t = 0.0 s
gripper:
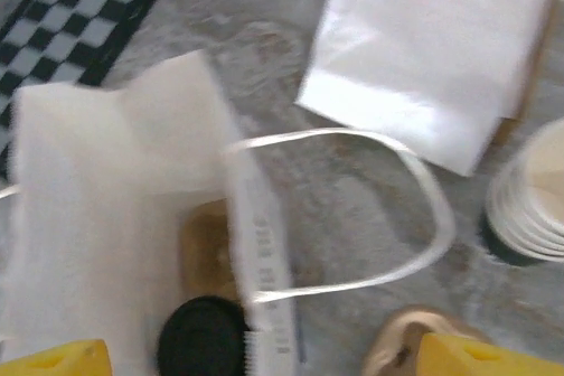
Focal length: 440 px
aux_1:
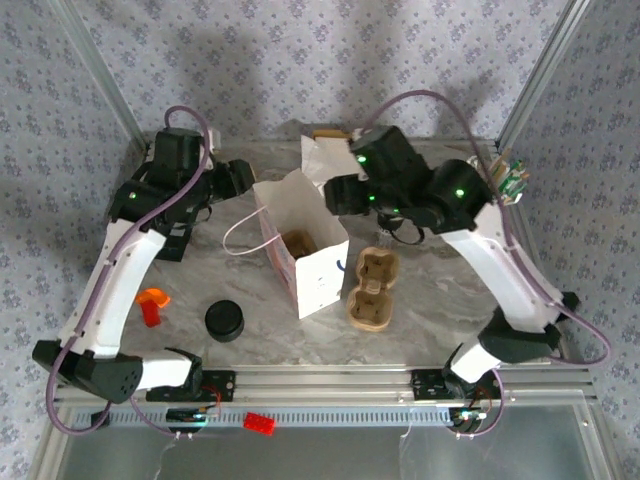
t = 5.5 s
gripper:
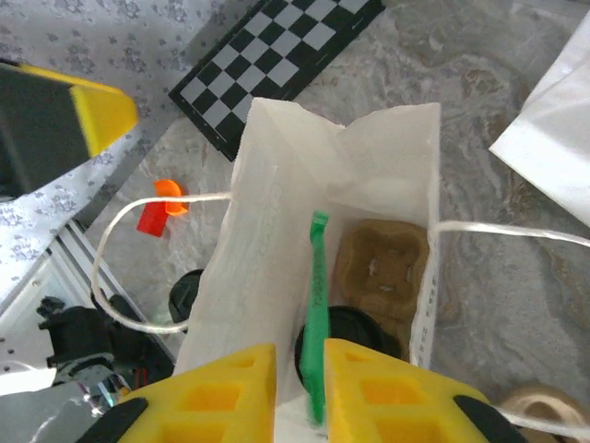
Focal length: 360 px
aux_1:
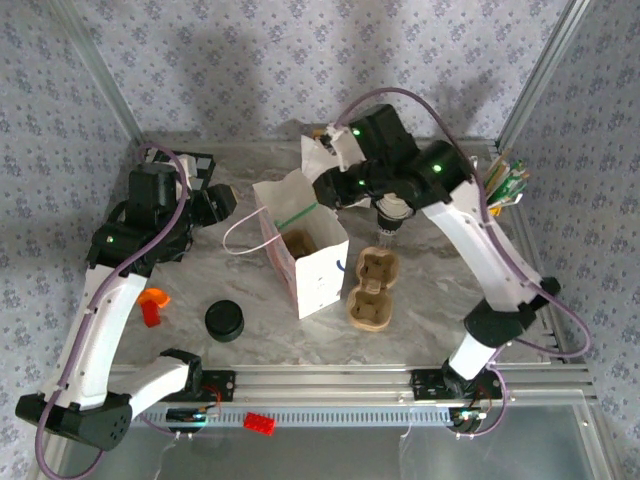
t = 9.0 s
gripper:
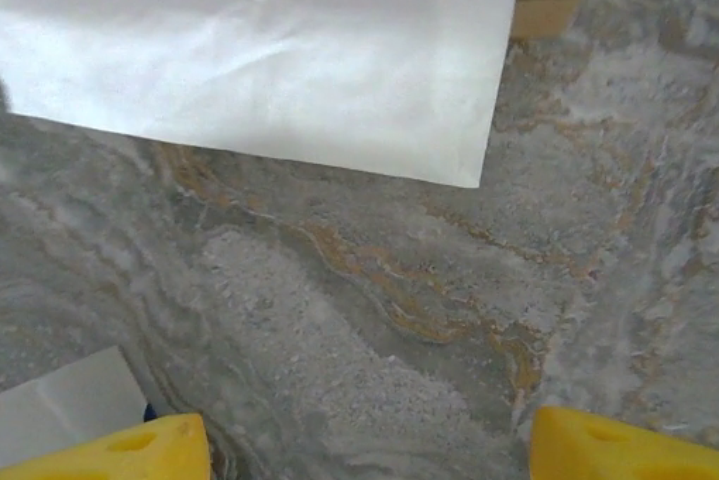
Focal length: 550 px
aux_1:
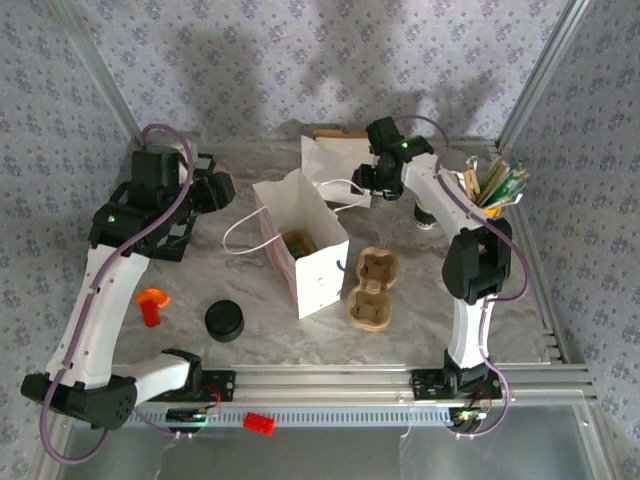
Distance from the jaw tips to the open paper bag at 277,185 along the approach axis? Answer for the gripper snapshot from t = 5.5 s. 17.6 cm
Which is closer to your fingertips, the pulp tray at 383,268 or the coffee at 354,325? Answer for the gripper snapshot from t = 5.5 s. the coffee
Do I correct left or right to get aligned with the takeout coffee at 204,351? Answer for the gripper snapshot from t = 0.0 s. left
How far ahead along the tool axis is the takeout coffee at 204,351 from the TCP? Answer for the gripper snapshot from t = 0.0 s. 18.9 cm
